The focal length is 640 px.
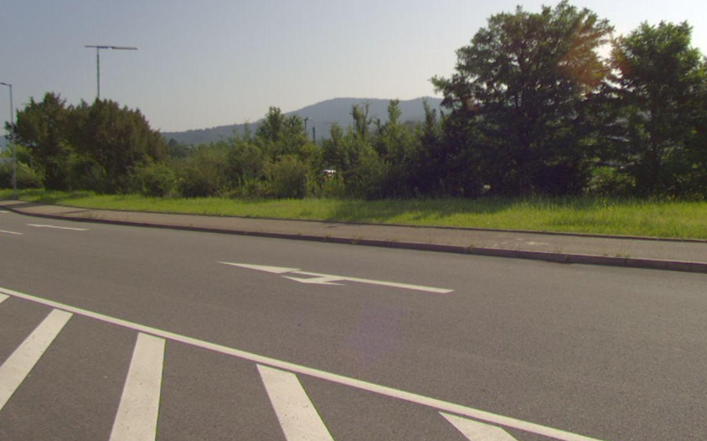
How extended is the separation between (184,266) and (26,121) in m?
44.9

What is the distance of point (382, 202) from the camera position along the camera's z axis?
23.7 m

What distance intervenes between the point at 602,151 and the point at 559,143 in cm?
141

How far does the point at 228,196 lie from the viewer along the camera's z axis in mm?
30819

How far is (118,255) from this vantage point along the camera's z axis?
1376 cm

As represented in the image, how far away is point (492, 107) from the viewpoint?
2203cm

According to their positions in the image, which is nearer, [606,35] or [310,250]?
[310,250]

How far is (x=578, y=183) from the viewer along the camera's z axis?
70.7 feet

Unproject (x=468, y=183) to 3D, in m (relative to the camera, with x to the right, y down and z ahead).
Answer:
(4.37, -1.36, 24.04)

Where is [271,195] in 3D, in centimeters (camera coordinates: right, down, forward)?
(-359, -111, 2887)

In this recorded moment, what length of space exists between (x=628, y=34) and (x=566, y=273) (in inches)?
580

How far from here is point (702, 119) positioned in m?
19.8

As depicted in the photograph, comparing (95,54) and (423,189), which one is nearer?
(423,189)

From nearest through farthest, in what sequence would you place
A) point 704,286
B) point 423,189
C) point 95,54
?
point 704,286
point 423,189
point 95,54

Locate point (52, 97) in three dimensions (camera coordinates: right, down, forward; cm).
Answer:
(-2371, -954, 5261)

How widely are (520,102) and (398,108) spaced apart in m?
7.48

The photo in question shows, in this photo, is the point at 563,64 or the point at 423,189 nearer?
the point at 563,64

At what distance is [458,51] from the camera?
23.3m

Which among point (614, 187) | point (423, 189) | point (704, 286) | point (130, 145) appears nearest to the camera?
point (704, 286)

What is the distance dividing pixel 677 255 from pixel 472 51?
14056 mm

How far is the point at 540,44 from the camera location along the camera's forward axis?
79.2ft

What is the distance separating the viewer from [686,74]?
19.6m

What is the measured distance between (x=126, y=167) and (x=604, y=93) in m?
29.6
